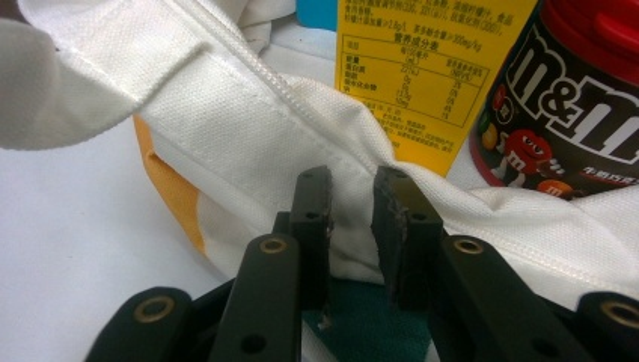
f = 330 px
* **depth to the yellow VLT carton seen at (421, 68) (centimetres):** 8.6
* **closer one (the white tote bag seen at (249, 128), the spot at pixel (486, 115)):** white tote bag seen at (249, 128)
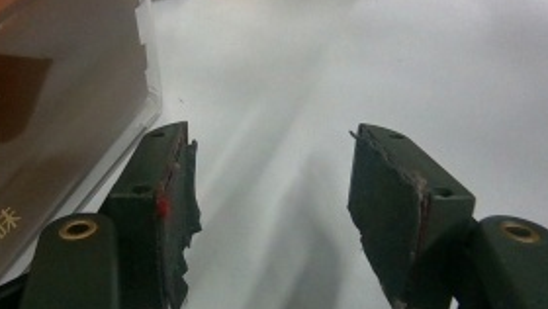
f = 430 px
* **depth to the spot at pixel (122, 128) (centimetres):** 12.3
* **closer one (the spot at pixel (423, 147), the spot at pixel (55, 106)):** spot at pixel (55, 106)
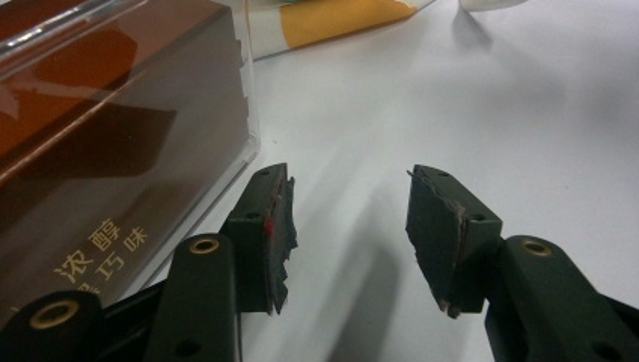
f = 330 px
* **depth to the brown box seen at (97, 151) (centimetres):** 7.0
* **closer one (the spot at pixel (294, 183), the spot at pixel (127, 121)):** spot at pixel (127, 121)
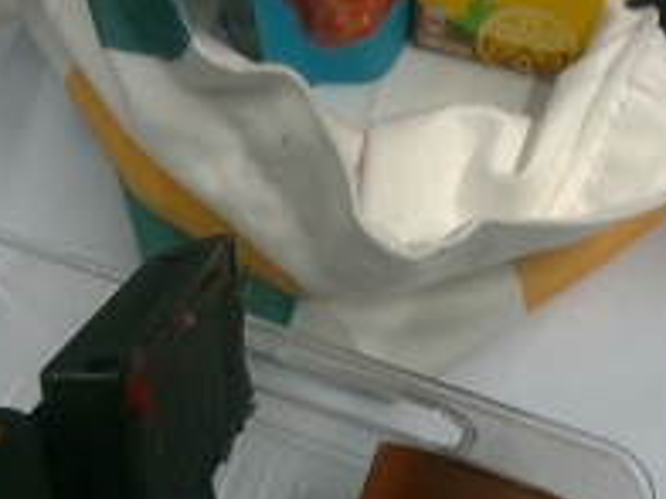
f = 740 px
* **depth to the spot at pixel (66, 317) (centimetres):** 23.9
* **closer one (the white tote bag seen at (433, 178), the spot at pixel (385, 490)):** spot at pixel (385, 490)
